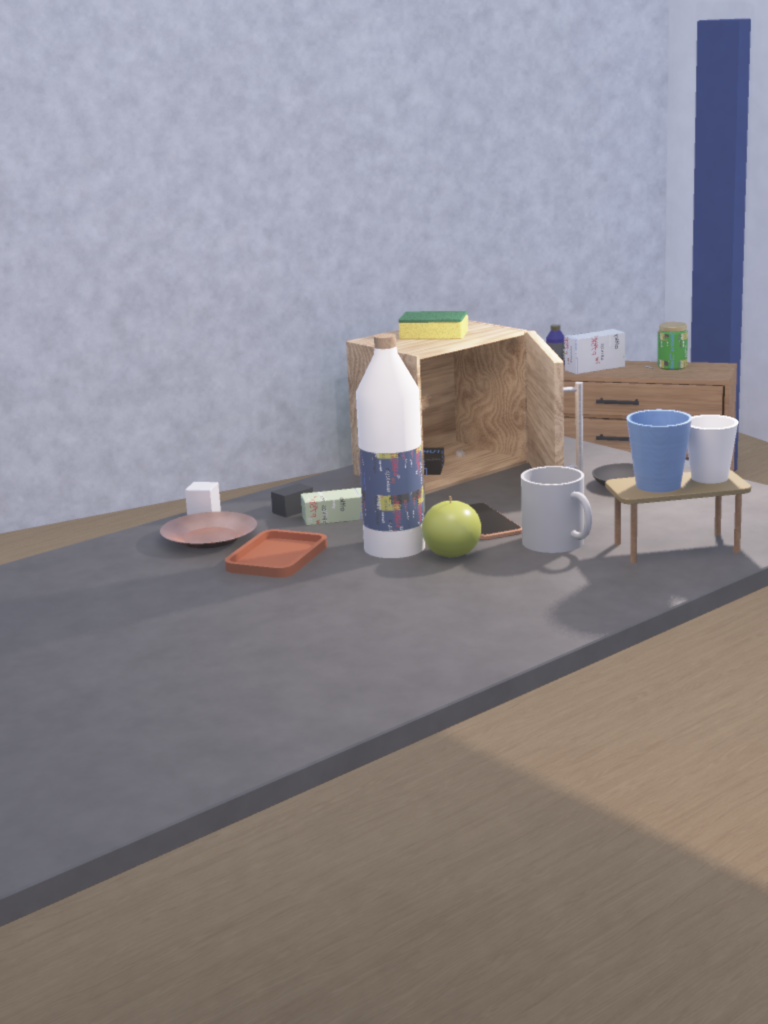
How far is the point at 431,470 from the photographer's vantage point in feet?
8.066

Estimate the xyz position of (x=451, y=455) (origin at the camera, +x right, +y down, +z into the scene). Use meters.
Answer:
(0.116, -0.097, 2.565)

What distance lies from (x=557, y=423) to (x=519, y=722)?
129.4 cm

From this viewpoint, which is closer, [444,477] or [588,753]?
[444,477]

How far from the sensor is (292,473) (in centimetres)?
527.2

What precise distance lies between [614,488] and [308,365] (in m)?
3.216

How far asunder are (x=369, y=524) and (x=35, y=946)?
1.107m

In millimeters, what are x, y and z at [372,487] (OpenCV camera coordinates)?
(-16, -34, 2089)

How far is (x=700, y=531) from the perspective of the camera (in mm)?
2159

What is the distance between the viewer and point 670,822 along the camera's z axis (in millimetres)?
2954

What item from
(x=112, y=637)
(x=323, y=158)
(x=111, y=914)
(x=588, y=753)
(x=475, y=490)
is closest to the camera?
(x=112, y=637)

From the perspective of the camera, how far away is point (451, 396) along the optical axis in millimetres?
2615

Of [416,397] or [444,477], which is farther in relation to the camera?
[444,477]

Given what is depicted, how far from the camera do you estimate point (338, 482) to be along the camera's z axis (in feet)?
8.090

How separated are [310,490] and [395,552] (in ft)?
0.885

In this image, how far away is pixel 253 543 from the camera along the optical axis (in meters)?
2.166

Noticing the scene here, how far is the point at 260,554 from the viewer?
7.033ft
